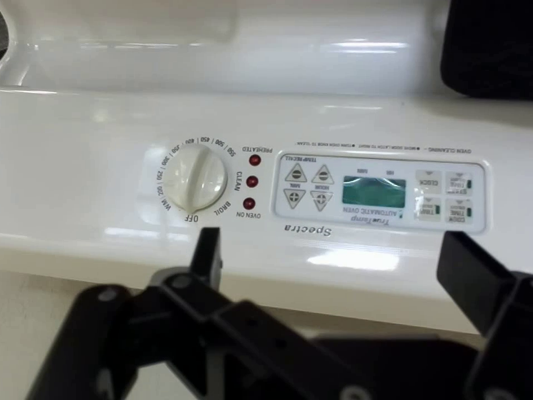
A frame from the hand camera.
Splitting the image down the middle, would the right piece hold more or less of the green display than the left piece?

more

If the green display gets towed away from the middle of the image, which side goes last, right or left?

left

